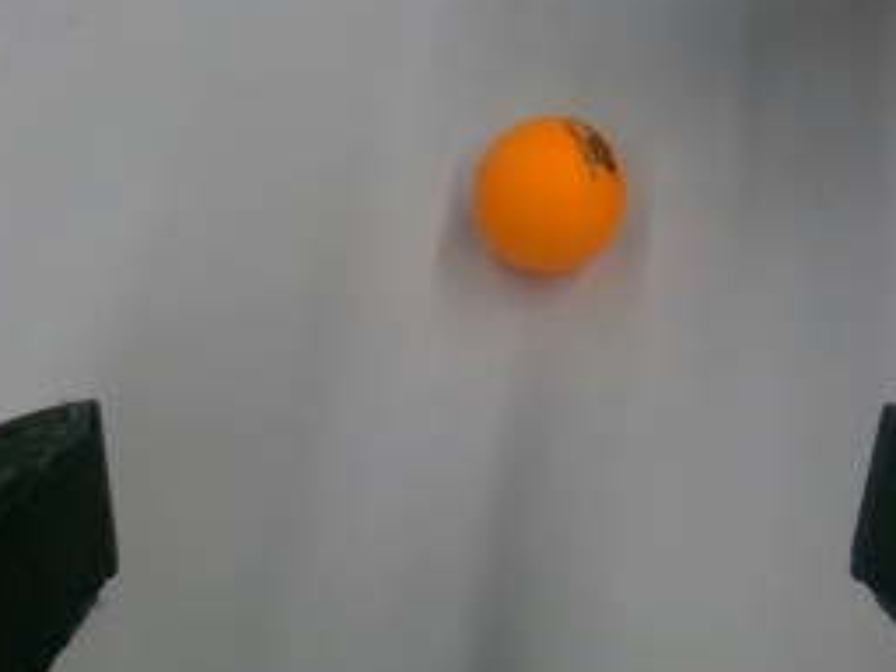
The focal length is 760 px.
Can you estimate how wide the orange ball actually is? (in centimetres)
3.8 cm
